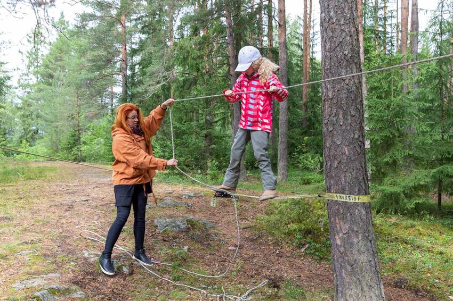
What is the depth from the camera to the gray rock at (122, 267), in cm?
386.4
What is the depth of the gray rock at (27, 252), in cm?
390.4
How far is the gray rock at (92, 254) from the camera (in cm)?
407.0
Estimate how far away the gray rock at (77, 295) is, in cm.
319.1
